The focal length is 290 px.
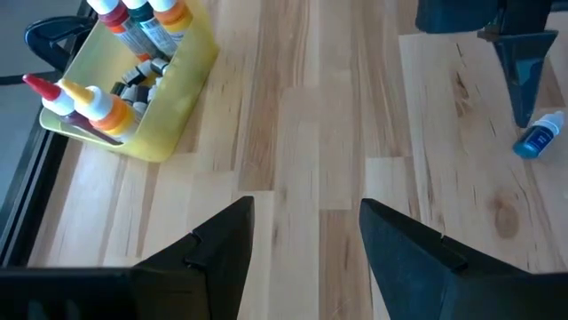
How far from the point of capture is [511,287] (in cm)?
4.5

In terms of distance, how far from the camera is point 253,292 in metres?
0.257

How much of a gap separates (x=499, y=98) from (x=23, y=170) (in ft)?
1.755

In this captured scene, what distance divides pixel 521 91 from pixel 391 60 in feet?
0.445

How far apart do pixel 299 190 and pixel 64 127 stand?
247 millimetres

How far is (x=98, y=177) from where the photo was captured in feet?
1.105

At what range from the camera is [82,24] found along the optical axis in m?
0.397

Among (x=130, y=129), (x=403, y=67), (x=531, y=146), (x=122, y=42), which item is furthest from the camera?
(x=122, y=42)

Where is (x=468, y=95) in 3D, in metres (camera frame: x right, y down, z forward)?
(0.179, -0.066, 0.280)

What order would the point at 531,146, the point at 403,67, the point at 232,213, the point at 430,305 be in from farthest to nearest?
the point at 403,67
the point at 531,146
the point at 232,213
the point at 430,305

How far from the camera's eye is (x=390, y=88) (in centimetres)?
30.0

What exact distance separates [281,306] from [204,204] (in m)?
0.125

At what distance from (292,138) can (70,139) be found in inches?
11.51

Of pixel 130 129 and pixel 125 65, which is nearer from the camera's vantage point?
pixel 130 129

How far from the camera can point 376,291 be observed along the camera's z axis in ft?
0.779

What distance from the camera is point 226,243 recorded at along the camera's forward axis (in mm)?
69

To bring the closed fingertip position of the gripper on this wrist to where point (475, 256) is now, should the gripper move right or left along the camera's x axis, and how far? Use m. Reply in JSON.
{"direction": "right", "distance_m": 0.033}

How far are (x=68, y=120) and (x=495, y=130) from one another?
1.309 feet

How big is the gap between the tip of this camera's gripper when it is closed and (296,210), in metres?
0.168

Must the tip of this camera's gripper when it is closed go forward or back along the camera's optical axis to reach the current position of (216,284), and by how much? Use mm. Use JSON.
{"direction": "back", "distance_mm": 46}

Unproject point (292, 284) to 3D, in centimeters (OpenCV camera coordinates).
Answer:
(0.6, 10.7, 25.3)

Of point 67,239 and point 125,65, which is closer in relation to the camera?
point 67,239

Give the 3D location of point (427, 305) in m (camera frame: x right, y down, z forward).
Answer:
(0.033, 0.033, 0.066)

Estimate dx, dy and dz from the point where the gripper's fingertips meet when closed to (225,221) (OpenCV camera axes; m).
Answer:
(-0.027, -0.002, -0.028)

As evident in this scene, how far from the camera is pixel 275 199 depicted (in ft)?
0.929

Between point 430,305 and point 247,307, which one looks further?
point 247,307

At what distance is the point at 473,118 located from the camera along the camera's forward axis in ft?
0.889
